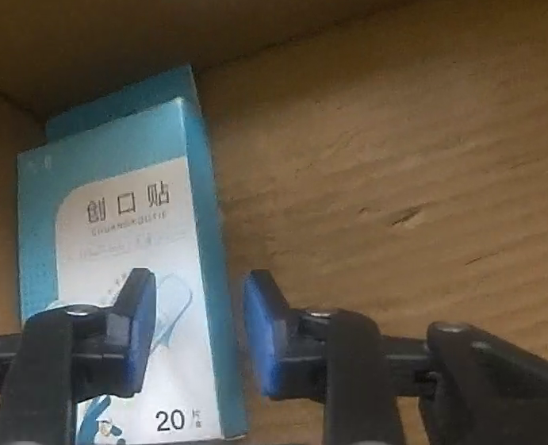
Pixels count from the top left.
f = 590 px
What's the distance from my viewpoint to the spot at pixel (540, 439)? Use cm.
6.4
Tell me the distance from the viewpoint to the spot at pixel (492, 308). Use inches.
6.8
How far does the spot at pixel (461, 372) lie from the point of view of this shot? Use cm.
8.3
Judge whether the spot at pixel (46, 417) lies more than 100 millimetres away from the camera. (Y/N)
N.
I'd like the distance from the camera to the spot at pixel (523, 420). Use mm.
68
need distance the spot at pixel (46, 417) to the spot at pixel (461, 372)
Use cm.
5.8
